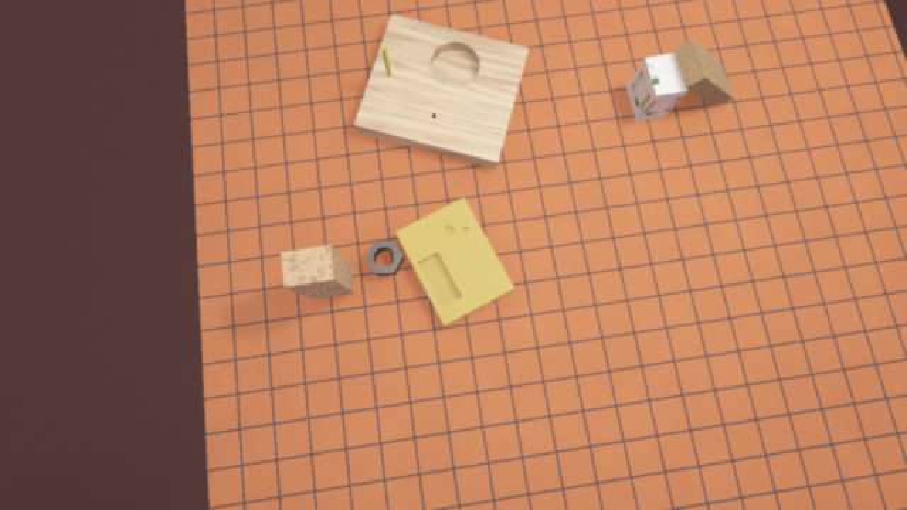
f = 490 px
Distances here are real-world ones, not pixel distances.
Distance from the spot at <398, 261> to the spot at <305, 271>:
104 mm
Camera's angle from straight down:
11 deg
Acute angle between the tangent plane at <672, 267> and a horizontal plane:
0 deg
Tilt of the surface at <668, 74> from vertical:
90 deg
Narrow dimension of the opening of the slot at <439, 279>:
23 mm
